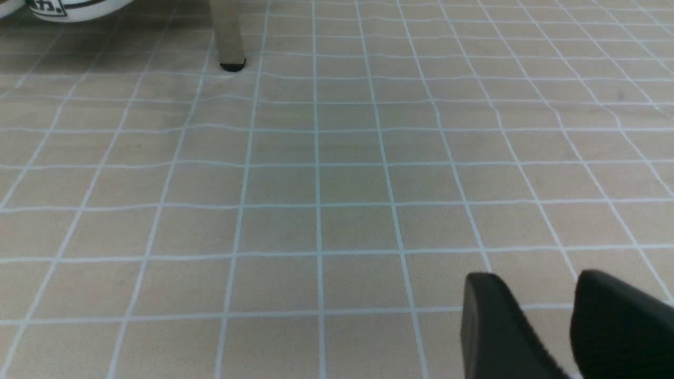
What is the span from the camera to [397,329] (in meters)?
0.243

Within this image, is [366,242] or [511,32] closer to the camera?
[366,242]

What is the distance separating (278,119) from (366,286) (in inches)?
6.49

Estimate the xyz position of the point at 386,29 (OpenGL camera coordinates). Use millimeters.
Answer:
(40, 173, -490)

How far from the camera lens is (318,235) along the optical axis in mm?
286

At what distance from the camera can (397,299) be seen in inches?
10.08

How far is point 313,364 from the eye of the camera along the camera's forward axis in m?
0.227

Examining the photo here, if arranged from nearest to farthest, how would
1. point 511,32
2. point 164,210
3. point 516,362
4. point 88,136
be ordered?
point 516,362 < point 164,210 < point 88,136 < point 511,32

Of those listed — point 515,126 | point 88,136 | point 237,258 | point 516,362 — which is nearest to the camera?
point 516,362

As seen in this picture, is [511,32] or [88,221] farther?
[511,32]

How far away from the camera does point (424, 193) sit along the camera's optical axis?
0.317m

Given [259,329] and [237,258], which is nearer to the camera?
[259,329]

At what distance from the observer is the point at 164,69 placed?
1.344 feet

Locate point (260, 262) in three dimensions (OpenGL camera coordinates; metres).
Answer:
(-0.049, -0.037, -0.269)

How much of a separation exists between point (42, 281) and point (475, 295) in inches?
9.57

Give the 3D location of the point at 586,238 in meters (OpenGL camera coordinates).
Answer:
(0.148, -0.025, -0.297)

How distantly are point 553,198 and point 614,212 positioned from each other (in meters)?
0.039

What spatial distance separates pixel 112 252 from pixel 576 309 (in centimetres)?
24.2

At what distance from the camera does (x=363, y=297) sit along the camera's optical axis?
0.256 metres

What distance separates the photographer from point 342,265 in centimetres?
27.1

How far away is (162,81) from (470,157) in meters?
0.256

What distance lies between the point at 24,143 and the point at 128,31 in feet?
0.567

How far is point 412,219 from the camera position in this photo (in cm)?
29.9
